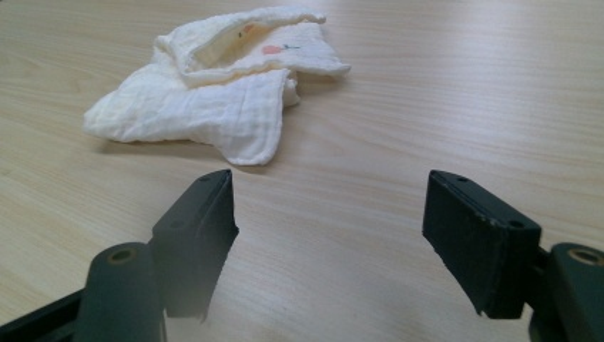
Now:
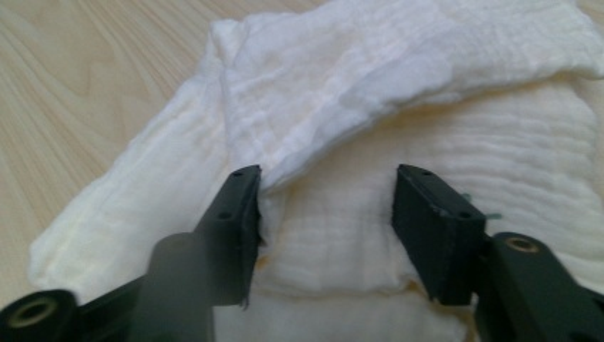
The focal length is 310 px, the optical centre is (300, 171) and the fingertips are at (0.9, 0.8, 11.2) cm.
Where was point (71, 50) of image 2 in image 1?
[60, 80]
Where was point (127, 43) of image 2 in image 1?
[99, 70]
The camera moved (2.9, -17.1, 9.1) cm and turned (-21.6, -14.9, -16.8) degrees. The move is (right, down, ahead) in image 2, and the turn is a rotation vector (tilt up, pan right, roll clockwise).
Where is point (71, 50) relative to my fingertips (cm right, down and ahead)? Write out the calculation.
Same point in image 1: (60, 80)
Lens distortion: small
Without the rotation = (60, 80) rotated by (21.6, 14.9, 16.8) degrees = (184, -107)
Parallax in y = -107 − 50 = -157 px
Pixels from centre = -107 − 171 = -278 px
Depth = (focal length × move down − pixels from centre × move ahead) ÷ parallax = (310 × (-17.1) − (-278) × 9.1) ÷ (-157) = (-5301 − (-2529.8)) ÷ (-157) = -2771.2 ÷ (-157) = 17.7 cm
Right of the camera ≈ -13.2 cm
Down from the camera ≈ -7.0 cm
Offset = (right, down, depth) − fingertips = (-13.2, -7.0, 17.7) − (0.9, 0.8, 11.2) = (-14.1, -7.8, 6.5) cm
Between the fingers? no
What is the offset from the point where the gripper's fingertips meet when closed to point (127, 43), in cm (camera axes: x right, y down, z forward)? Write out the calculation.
Same point in image 1: (99, 70)
Lens distortion: small
Without the rotation = (99, 70) rotated by (21.6, 14.9, 16.8) degrees = (223, -114)
Parallax in y = -114 − 43 = -157 px
Pixels from centre = -114 − 171 = -285 px
Depth = (focal length × move down − pixels from centre × move ahead) ÷ parallax = (310 × (-17.1) − (-285) × 9.1) ÷ (-157) = (-5301 − (-2593.5)) ÷ (-157) = -2707.5 ÷ (-157) = 17.2 cm
Right of the camera ≈ -9.7 cm
Down from the camera ≈ -7.2 cm
Offset = (right, down, depth) − fingertips = (-9.7, -7.2, 17.2) − (0.9, 0.8, 11.2) = (-10.6, -8.0, 6.0) cm
Between the fingers? no
